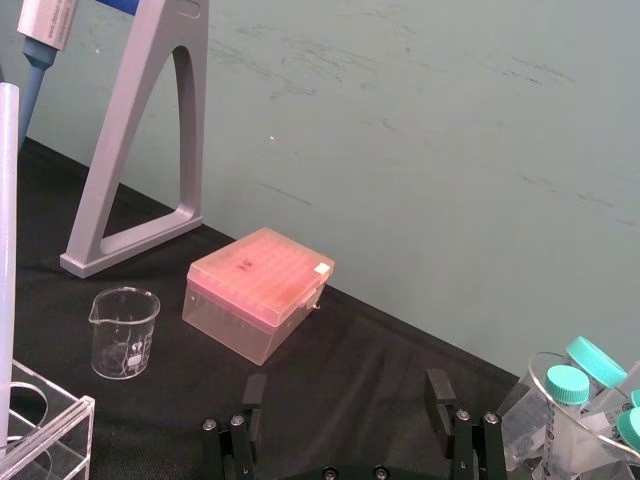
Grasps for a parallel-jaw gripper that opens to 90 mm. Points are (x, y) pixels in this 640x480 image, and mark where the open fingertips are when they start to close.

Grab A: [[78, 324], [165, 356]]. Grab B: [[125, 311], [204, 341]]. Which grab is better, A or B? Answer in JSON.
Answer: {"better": "A", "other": "slips"}

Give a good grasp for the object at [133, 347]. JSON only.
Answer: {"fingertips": [[69, 338], [171, 339]]}

